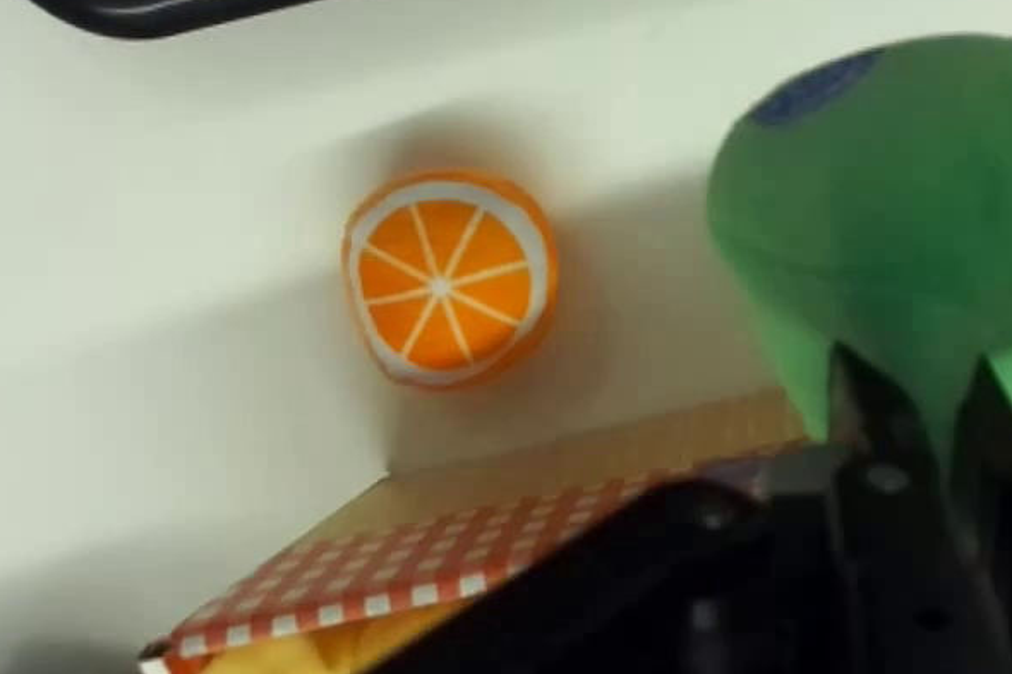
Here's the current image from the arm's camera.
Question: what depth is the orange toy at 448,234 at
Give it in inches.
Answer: The distance from the camera to the orange toy at 448,234 is 11.9 inches.

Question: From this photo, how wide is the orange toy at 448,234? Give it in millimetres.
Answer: Measured across, the orange toy at 448,234 comes to 52 millimetres.

